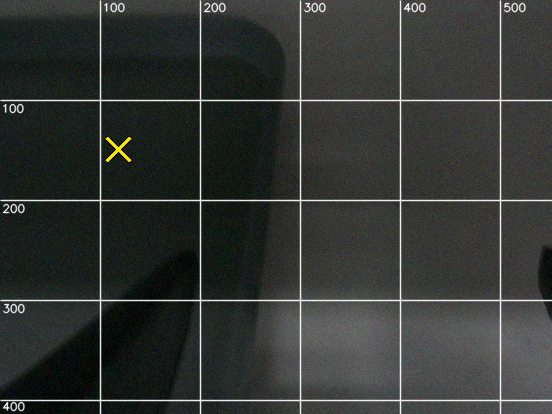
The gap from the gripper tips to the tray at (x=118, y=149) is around 12.4 centimetres.
